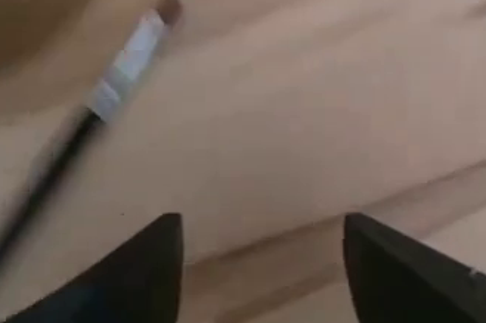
remaining TCP advance to the pinched brush @ (121, 78)? Give it in cm. 3.3cm
State whether the pinched brush @ (121, 78) appears left or right of the gripper. left
Based on the wrist camera, what up or down move of the end effector aligns it with the pinched brush @ (121, 78)? Give it in cm. 3.0cm up
